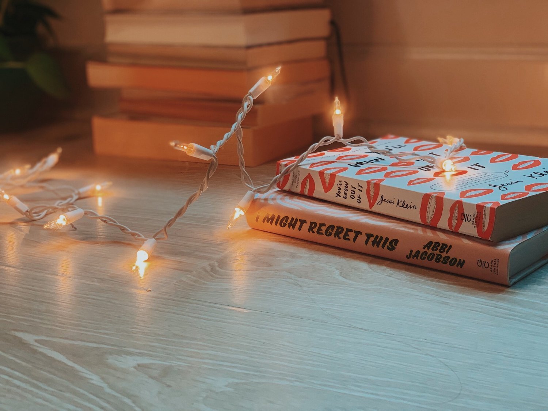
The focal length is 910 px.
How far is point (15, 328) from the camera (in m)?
0.559
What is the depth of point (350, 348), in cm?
53.4
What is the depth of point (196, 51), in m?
0.918
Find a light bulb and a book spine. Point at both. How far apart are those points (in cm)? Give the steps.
Light bulb: at (193, 149), depth ≈ 61.8 cm
Book spine: at (380, 238), depth ≈ 64.0 cm
Difference in the image plane ≈ 14.3 cm
Depth difference = 64.0 - 61.8 = 2.2 cm
Total distance = √(difference in the image plane² + depth difference²) = √(14.3² + 2.2²) = 14.5 cm
